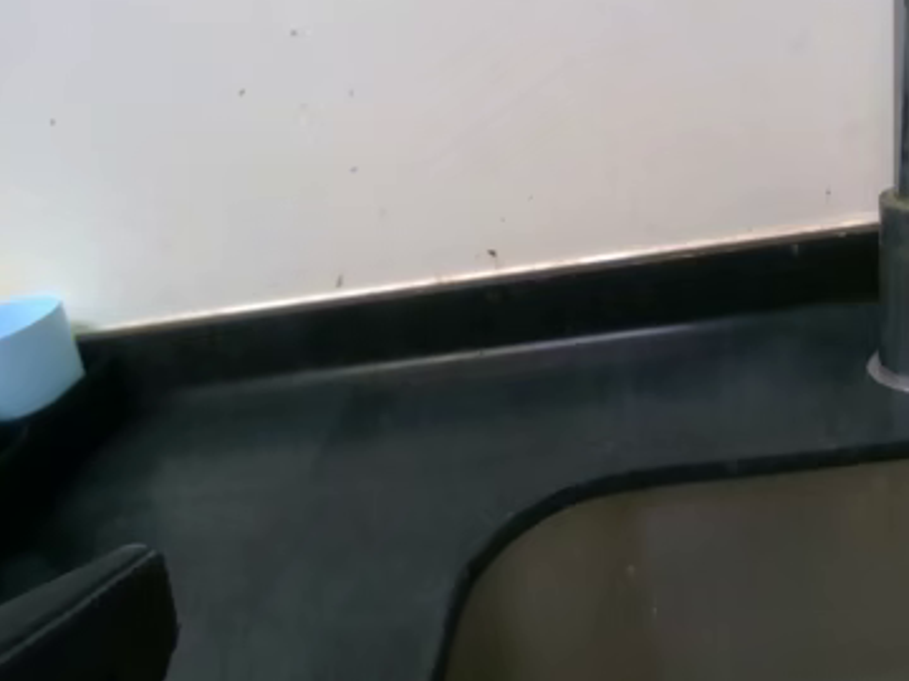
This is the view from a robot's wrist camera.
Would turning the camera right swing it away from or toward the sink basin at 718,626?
toward
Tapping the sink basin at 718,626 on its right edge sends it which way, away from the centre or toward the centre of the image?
toward the centre
